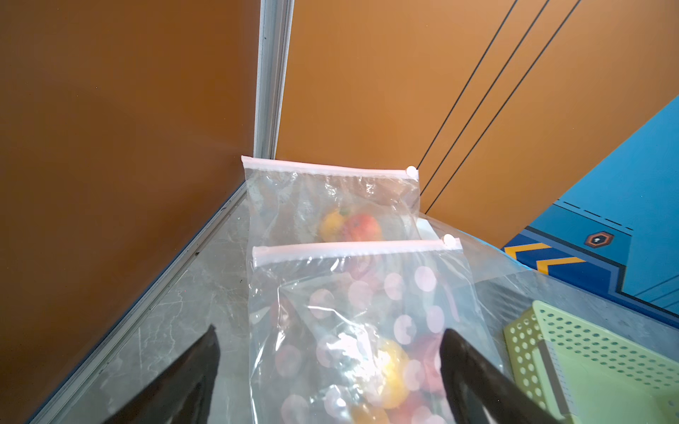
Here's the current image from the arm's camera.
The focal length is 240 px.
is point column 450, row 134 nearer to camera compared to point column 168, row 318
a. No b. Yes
a
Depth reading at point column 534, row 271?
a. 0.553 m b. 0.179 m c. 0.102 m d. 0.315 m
a
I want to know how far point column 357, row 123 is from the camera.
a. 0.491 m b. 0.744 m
a
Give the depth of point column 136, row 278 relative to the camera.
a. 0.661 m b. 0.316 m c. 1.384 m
b
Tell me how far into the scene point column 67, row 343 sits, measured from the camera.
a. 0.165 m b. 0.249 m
b
